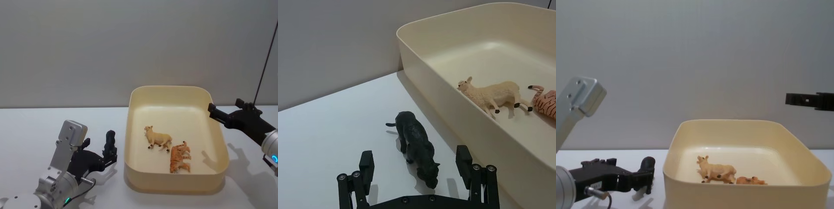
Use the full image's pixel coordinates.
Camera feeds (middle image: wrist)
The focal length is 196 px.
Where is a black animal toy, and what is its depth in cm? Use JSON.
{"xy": [416, 141], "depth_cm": 18.7}
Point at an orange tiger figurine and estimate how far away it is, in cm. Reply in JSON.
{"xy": [549, 100], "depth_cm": 23.7}
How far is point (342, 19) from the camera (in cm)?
29.2
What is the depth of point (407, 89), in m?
0.334
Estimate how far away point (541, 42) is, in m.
0.335
